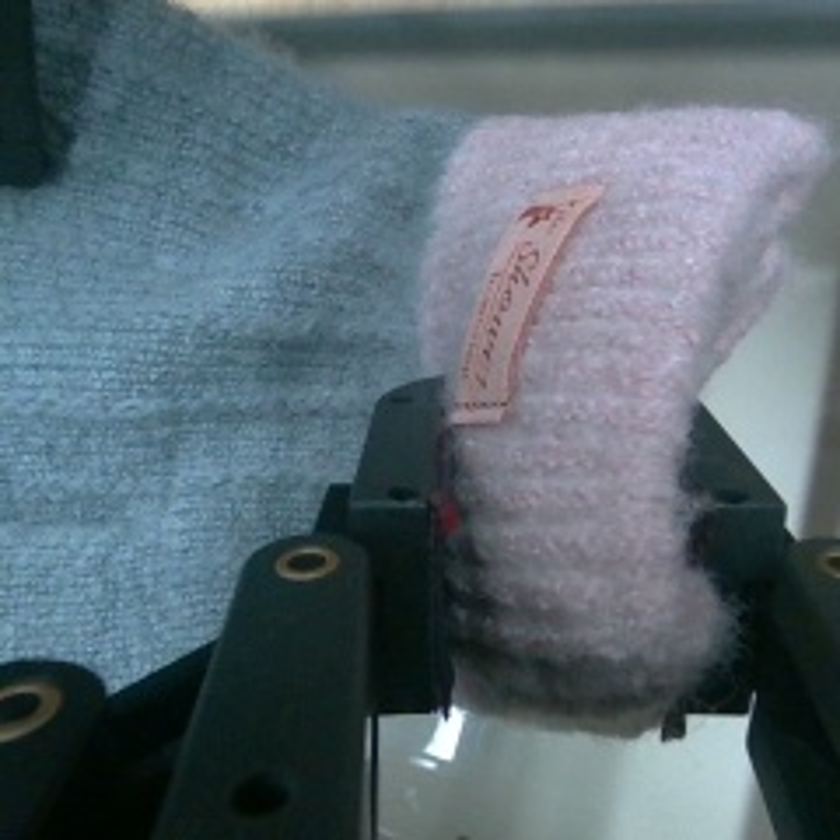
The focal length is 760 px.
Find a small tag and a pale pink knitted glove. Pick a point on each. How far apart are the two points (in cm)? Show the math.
Small tag: pixel (519, 271), depth ≈ 8.9 cm
Pale pink knitted glove: pixel (593, 631), depth ≈ 7.9 cm
Offset in the image plane ≈ 4.0 cm
Depth offset = 8.9 - 7.9 = 1.0 cm
Total distance = √(offset in the image plane² + depth offset²) = √(4.0² + 1.0²) = 4.1 cm
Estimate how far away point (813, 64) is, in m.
0.137
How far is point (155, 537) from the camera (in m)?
0.101
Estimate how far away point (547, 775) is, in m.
0.193
